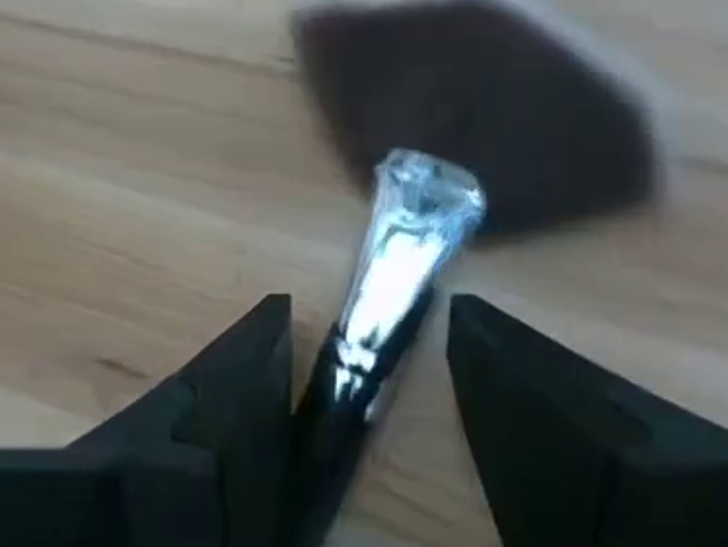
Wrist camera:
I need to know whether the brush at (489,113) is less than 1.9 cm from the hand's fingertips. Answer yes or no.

no

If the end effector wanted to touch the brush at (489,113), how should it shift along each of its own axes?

2.3 cm to the right, 3.0 cm up, 2.1 cm forward

